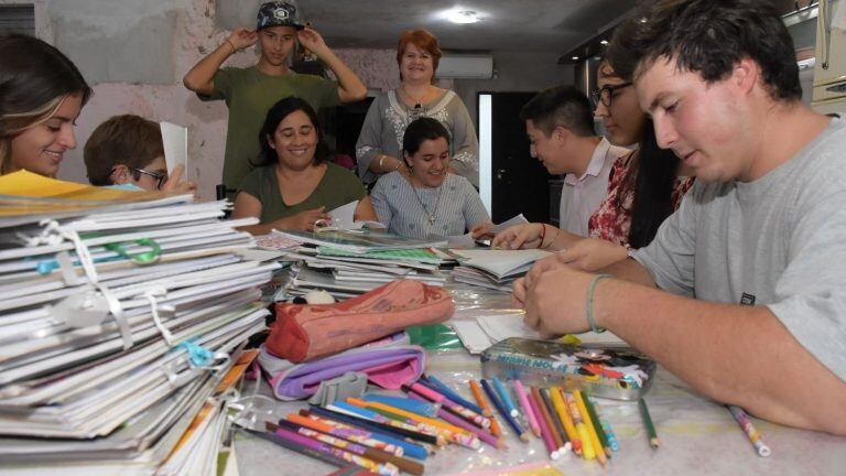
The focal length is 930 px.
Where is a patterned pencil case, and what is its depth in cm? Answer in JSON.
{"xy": [356, 320], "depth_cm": 113.1}
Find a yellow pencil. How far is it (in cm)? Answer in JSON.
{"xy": [589, 428], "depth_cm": 97.5}
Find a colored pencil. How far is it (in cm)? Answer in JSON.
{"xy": [380, 432], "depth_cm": 96.0}
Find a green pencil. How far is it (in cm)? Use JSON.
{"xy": [597, 426], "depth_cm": 97.7}
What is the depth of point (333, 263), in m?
1.638
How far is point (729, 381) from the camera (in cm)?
101.0
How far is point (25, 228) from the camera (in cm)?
83.9
